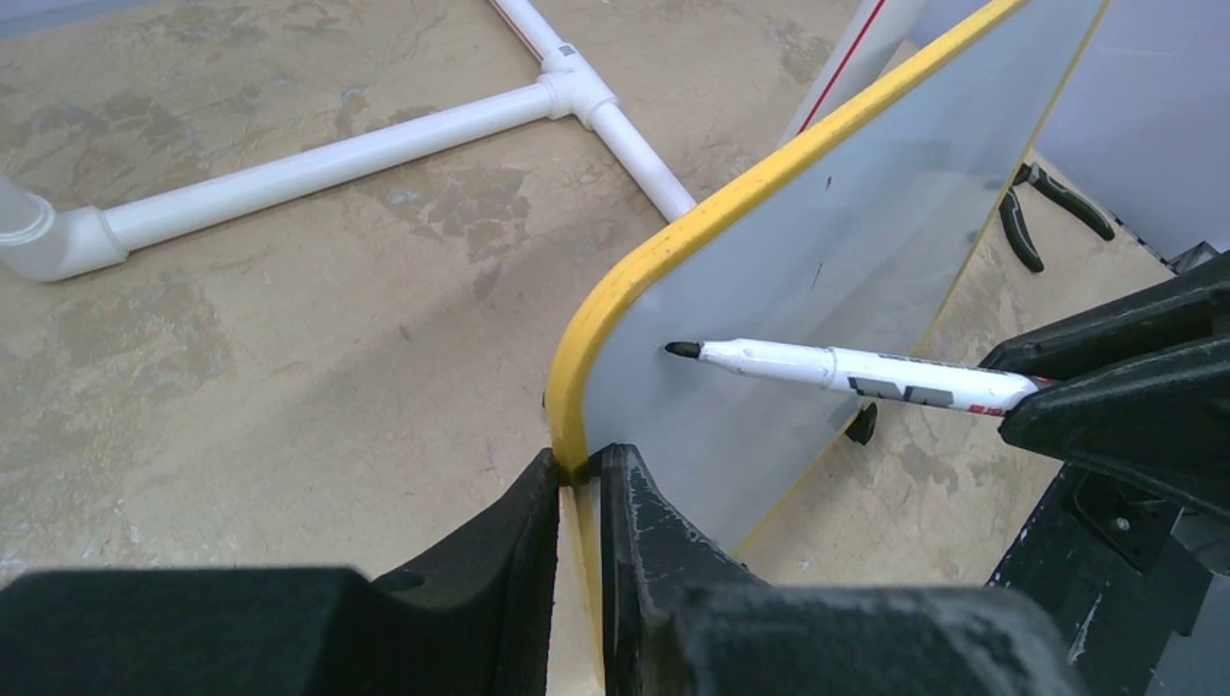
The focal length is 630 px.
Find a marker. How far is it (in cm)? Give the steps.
Location: (959, 387)
Opposite edges: (671, 343), (1022, 397)
Apparent size = sqrt((1022 - 671)^2 + (397 - 343)^2) = 355 px
Actual size: about 7.9 cm
Depth = focal length * actual size / apparent size = 630 * 7.9 / 355 = 14.0 cm
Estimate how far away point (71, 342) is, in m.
0.341
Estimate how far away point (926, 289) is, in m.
0.345
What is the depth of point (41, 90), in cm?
40.2
